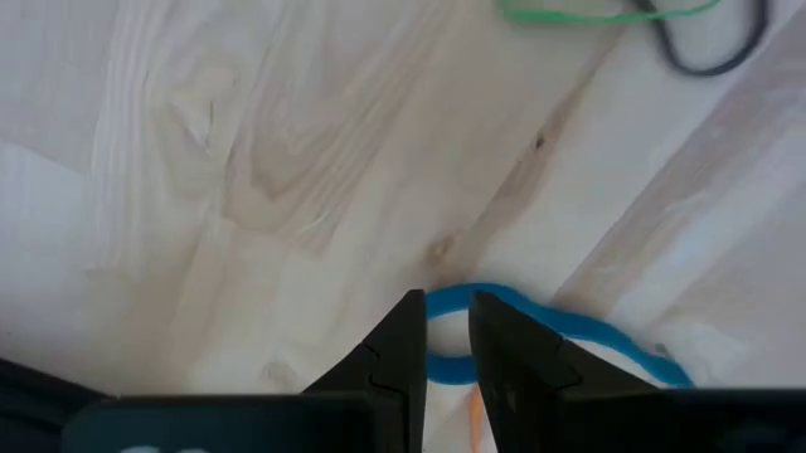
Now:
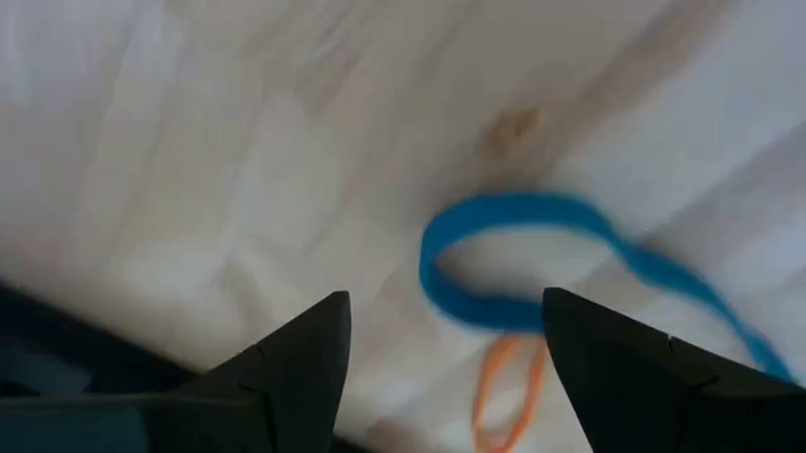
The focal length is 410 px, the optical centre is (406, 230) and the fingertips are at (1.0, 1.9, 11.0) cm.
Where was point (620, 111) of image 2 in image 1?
[505, 226]
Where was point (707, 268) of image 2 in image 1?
[608, 313]
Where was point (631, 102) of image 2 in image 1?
[511, 220]
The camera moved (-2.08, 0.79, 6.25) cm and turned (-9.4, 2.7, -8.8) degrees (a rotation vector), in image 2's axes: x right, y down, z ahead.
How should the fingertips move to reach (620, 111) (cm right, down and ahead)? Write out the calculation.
Same point in image 1: (505, 226)
Lens distortion: small
Without the rotation = (505, 226) rotated by (9.4, -2.7, 8.8) degrees = (490, 173)
Disparity in x = 490 - 620 = -130 px
Pixels from centre = 490 - 406 = 84 px
Depth = (focal length × move right - pixels from centre × move ahead) / disparity = (410 × (-2.08) - 84 × 6.25) / (-130) = (-852.8 - 525) / (-130) = -1377.8 / (-130) = 10.6 cm
Right of the camera = (x - centre x) × depth / focal length = (620 - 406) × 10.6 / 410 = 5.5 cm
Down from the camera = (y - centre y) × depth / focal length = (111 - 230) × 10.6 / 410 = -3.1 cm
Offset = (right, down, depth) - fingertips = (5.5, -3.1, 10.6) - (1.0, 1.9, 11.0) = (4.5, -5.0, -0.4) cm
Is that point where the fingertips would close? no
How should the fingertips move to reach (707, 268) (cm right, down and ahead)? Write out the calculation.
Same point in image 1: (608, 313)
Lens distortion: small
Without the rotation = (608, 313) rotated by (9.4, -2.7, 8.8) degrees = (571, 271)
Disparity in x = 571 - 707 = -136 px
Pixels from centre = 571 - 406 = 165 px
Depth = (focal length × move right - pixels from centre × move ahead) / disparity = (410 × (-2.08) - 165 × 6.25) / (-136) = (-852.8 - 1031.25) / (-136) = -1884.05 / (-136) = 13.9 cm
Right of the camera ≈ 10.4 cm
Down from the camera ≈ 1.3 cm
Offset = (right, down, depth) - fingertips = (10.4, 1.3, 13.9) - (1.0, 1.9, 11.0) = (9.4, -0.6, 2.9) cm
Is that point where the fingertips would close? no
